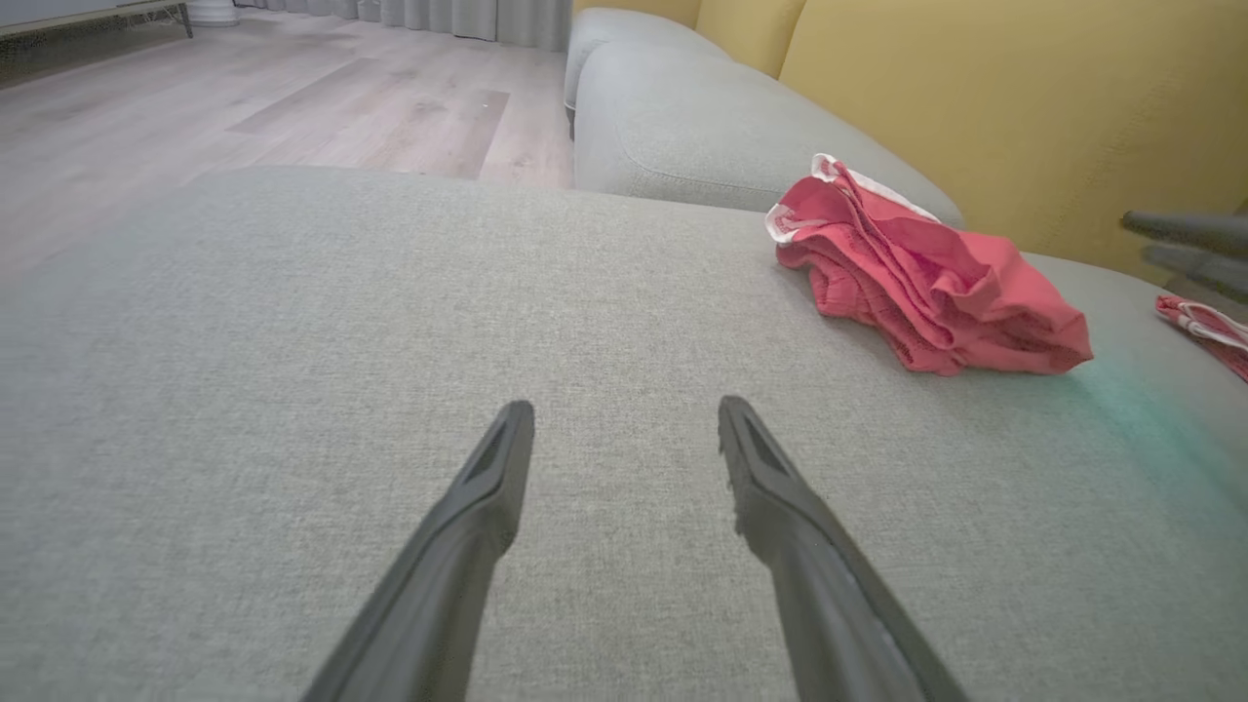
Right or left: which direction should I push the garment at (929, 281) to close its gap with the photo's centre line?
left
Is a left pan the correct fix for the garment at (929, 281) being off-centre?
no
